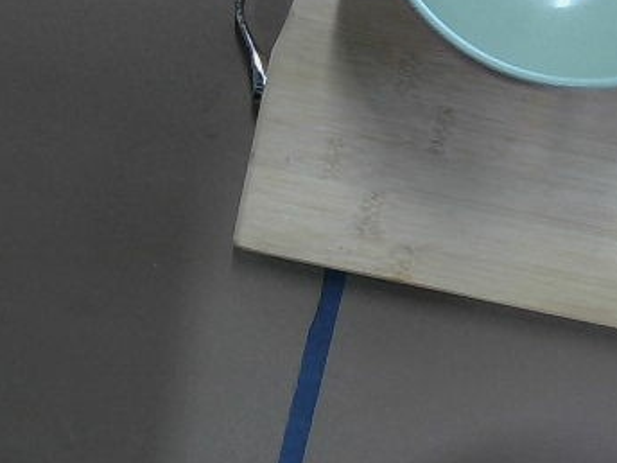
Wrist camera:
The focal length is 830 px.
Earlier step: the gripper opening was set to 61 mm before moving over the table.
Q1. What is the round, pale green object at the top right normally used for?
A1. Holding or serving food

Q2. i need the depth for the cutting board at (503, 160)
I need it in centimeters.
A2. 32.8

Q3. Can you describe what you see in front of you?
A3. A light wooden board lies at an angle on a plain grey-brown surface, with part of a pale green bowl on it at the top right. A strip of blue tape runs from under the board's lower edge to the bottom of the view. A shiny metal object pokes out by the board's left edge near the top.

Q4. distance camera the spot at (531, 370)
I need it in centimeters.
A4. 34.4

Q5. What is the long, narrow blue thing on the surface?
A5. It looks like a strip of blue tape.

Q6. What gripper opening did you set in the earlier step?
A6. I set the gripper opening to 61 mm.

